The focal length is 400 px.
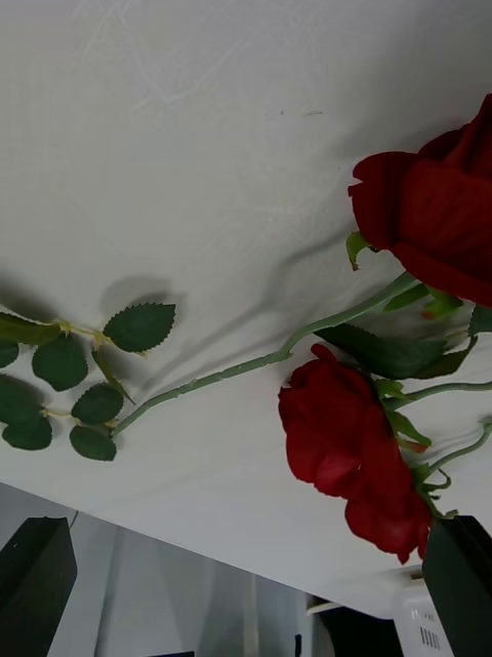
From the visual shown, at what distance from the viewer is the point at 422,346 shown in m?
0.204

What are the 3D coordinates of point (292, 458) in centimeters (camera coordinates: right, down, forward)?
(2.8, 6.9, 21.6)

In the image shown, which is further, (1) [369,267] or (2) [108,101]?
(1) [369,267]

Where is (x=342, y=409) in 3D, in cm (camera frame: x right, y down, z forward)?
(5.3, 4.1, 20.9)

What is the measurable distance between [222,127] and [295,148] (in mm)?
29

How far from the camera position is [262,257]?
193 millimetres

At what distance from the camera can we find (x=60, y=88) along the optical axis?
5.50 inches

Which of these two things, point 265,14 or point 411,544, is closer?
point 265,14

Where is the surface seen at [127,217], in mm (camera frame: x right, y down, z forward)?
(-50, -49, 176)

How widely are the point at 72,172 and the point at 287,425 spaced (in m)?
0.161

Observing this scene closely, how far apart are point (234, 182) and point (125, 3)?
6.7 centimetres

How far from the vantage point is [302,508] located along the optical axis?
42.4cm

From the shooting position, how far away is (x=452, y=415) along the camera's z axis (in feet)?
0.986

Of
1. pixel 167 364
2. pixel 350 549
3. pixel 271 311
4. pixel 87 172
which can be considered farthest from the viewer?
pixel 350 549

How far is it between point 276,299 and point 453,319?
0.102 metres

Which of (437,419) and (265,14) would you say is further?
(437,419)

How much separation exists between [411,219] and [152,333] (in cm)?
13.2

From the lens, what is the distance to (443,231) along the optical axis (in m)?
0.121

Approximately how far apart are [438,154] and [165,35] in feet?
0.346

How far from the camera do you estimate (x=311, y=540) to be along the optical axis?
1.657 feet

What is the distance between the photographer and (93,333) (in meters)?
0.226

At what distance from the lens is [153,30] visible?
12.9 centimetres

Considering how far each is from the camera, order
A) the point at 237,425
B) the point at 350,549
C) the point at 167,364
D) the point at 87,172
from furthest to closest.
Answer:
1. the point at 350,549
2. the point at 237,425
3. the point at 167,364
4. the point at 87,172
